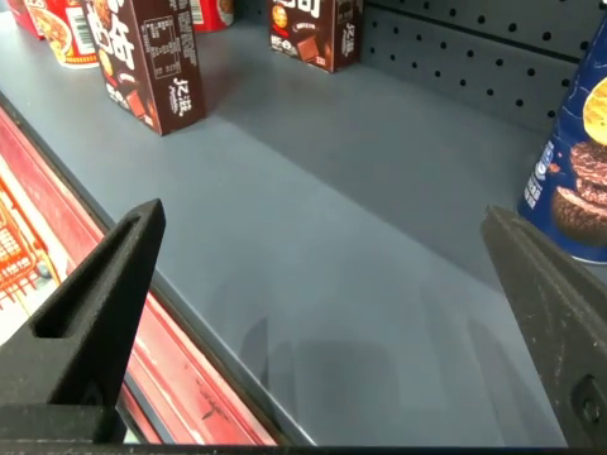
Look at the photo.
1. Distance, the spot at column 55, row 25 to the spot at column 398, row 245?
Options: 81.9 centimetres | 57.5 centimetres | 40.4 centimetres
40.4 centimetres
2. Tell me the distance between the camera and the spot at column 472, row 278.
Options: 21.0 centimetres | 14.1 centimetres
21.0 centimetres
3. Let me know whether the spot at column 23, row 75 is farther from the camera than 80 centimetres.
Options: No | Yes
No
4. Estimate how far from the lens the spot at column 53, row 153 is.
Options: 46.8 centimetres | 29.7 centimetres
29.7 centimetres
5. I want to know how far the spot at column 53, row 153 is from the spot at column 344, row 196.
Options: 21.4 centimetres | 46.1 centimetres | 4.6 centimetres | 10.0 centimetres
21.4 centimetres
